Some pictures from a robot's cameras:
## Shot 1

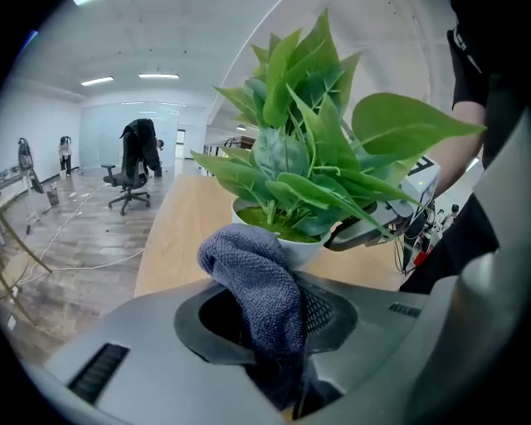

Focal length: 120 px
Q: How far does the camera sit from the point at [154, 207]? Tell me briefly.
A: Around 5.0ft.
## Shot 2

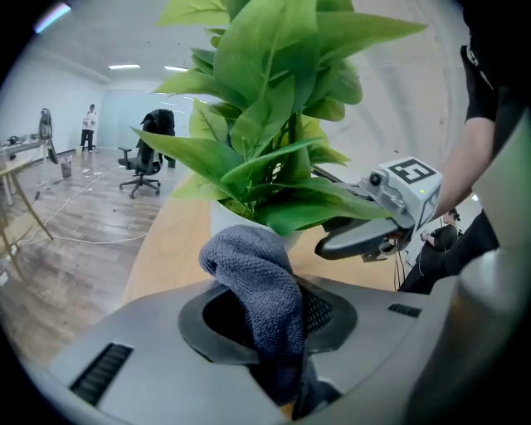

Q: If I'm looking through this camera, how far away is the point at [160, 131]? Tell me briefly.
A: Estimated at 3.6ft.
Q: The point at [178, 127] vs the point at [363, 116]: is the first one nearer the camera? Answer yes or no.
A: no
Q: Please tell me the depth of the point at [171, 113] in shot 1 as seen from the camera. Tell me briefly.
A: About 10.8ft from the camera.
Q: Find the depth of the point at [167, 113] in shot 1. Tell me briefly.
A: Roughly 10.4ft.
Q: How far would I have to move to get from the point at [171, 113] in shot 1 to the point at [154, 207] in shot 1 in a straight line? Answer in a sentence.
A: That's roughly 14.5ft.
